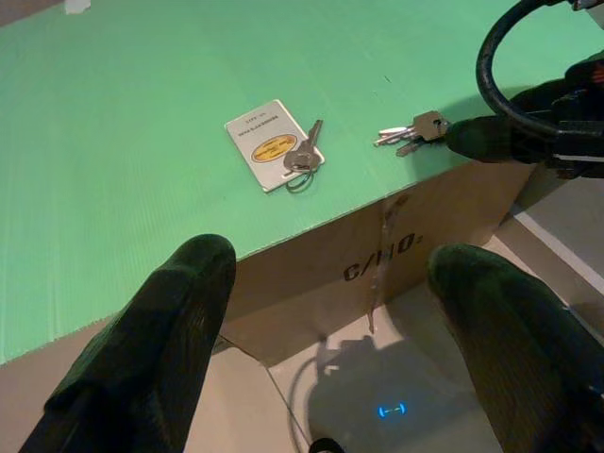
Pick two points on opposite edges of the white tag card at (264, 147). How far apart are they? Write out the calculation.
True size ≈ 4.6 cm
Edges: (245, 160), (299, 126)
Size in pixels = √((299 − 245)² + (160 − 126)²) = 64 px
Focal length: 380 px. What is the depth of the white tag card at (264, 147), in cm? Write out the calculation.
Depth = focal length × true size ÷ size in pixels = 380 × 4.6 ÷ 64 = 27.3 cm
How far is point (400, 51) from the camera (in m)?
0.298
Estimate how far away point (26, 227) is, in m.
0.275
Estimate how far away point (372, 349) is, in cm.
68.5
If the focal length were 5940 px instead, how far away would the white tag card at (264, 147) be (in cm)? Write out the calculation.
Depth = focal length × true size ÷ size in pixels = 5940 × 4.6 ÷ 64 = 426.9 cm
